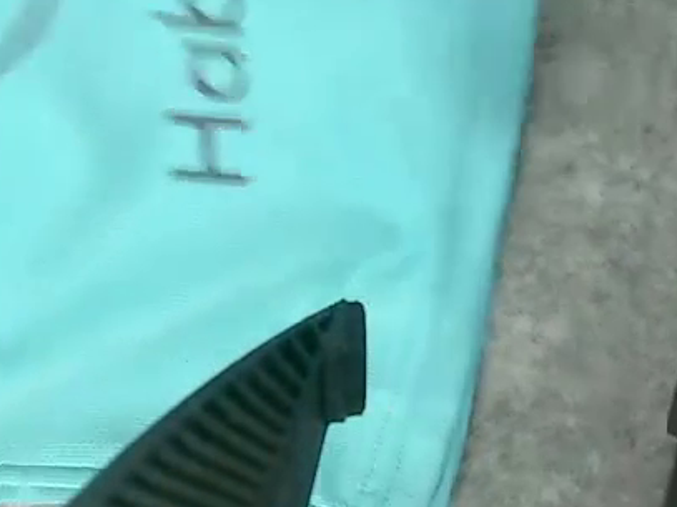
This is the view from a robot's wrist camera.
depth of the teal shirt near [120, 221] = 19.3 cm
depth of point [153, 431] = 9.9 cm
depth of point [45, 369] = 21.1 cm
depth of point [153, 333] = 20.3 cm
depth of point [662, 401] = 19.7 cm
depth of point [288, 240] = 19.0 cm
